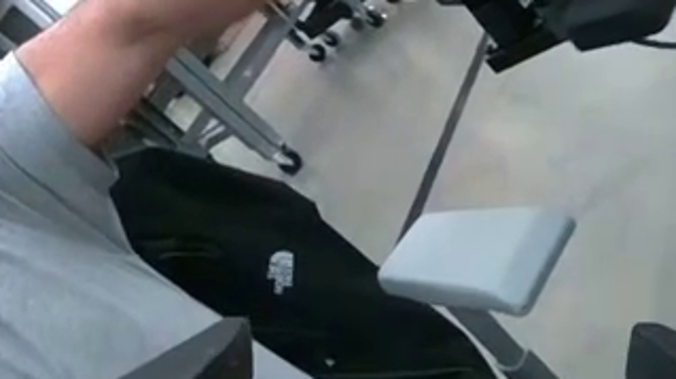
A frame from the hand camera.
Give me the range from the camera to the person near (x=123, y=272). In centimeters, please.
57.1 cm

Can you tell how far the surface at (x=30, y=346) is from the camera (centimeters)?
50.6 cm

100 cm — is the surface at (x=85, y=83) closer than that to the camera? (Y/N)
Y

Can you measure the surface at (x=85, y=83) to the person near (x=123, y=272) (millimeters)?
152 mm

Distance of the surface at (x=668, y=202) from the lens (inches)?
62.5 in

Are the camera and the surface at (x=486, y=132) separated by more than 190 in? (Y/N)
N

